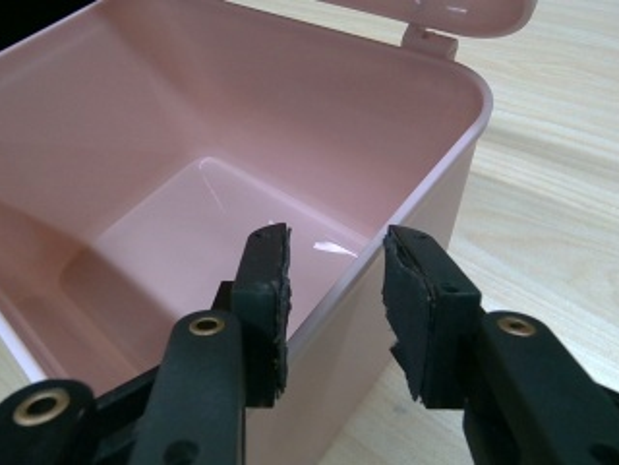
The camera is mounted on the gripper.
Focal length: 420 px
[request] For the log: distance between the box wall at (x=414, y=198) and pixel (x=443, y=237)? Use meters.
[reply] 0.074 m
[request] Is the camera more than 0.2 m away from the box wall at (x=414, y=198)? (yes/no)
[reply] no
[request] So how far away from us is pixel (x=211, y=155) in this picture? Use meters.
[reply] 0.313 m
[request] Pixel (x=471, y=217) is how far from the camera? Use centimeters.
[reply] 26.5 cm
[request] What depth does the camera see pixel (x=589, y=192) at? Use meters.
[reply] 0.266 m
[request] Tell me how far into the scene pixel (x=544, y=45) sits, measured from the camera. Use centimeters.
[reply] 36.8 cm
